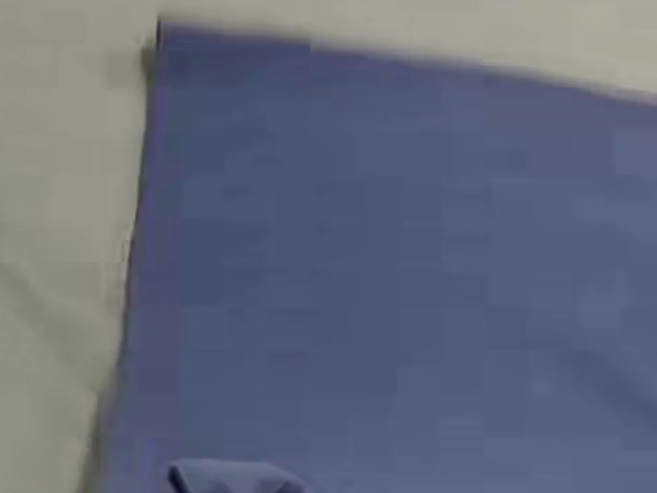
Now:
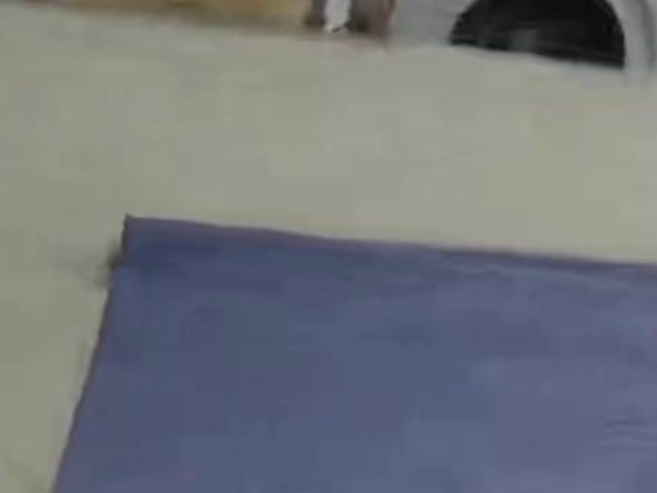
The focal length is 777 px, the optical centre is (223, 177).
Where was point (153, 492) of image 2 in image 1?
[218, 300]
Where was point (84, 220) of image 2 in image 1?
[114, 22]
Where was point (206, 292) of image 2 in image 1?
[241, 98]
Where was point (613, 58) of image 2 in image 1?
out of view
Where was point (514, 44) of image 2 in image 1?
out of view
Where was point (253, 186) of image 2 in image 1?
out of view
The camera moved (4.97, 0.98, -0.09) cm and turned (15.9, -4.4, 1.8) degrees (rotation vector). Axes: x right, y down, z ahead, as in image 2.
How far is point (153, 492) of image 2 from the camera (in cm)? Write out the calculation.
In image 1: (218, 300)
Lens distortion: too large to triangulate
Estimated depth: about 27.8 cm
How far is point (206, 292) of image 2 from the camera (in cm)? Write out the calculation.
In image 1: (241, 98)
Lens distortion: small
Corrected for the turn = (241, 98) rotated by (-15.9, 4.4, -1.8) degrees = (303, 314)
Shift in x = 303 - 206 = 97 px
Pixels from centre = 303 - 223 = 80 px
Depth = (focal length * move right - pixels from centre * move ahead) / shift = (777 * 4.97 - 80 * (-0.09)) / 97 = (3861.69 - (-7.2)) / 97 = 3868.89 / 97 = 39.9 cm
